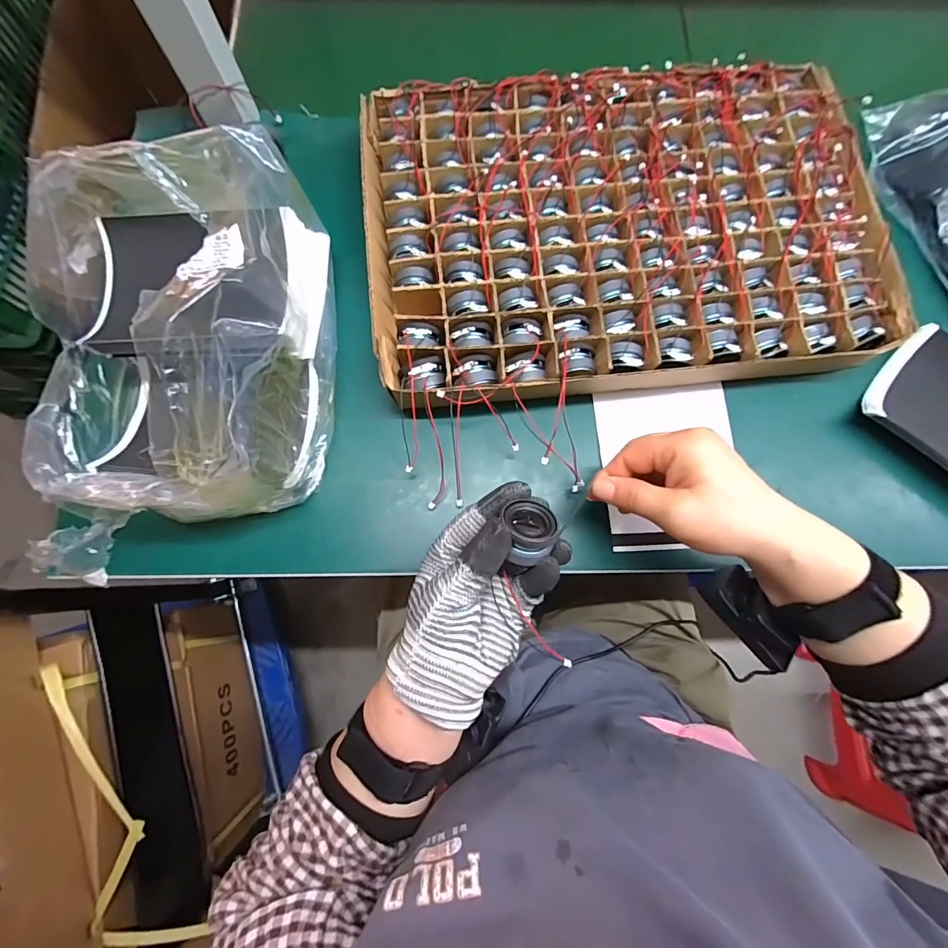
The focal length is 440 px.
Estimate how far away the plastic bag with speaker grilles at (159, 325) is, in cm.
30.0
